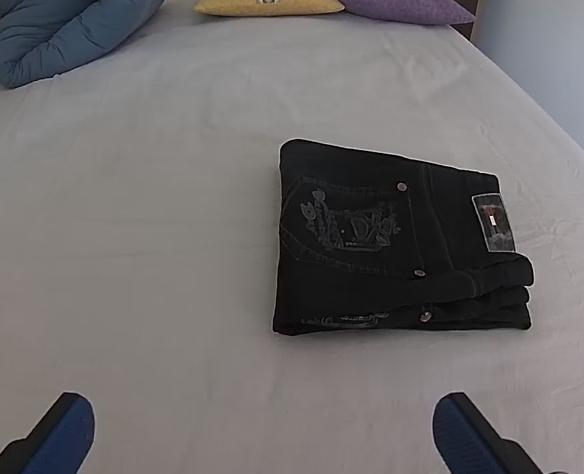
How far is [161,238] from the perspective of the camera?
0.440m

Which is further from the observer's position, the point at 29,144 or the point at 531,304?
the point at 29,144

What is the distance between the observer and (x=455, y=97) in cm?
74.9

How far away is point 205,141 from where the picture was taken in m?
0.583

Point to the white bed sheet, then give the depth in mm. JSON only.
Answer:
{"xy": [160, 226], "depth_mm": 454}

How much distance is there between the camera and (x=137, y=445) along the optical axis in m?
0.271

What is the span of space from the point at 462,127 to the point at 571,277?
0.340 m

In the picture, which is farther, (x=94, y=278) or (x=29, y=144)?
(x=29, y=144)

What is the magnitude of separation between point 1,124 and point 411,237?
0.789 metres

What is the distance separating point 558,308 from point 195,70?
76.7 cm

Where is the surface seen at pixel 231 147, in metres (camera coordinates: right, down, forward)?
(-0.084, -0.126, 0.572)

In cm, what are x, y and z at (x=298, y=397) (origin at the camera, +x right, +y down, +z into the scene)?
(0.6, 12.6, 31.1)

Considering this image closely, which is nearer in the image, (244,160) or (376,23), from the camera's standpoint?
(244,160)

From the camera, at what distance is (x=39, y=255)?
412 mm

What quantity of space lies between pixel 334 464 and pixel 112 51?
1.066m

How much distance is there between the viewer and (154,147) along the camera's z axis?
573 millimetres

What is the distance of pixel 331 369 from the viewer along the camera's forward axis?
331 millimetres

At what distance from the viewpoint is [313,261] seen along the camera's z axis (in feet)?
1.133
